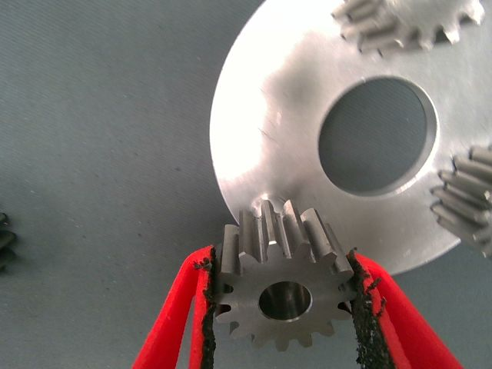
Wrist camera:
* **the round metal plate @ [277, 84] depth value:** 0.114 meters
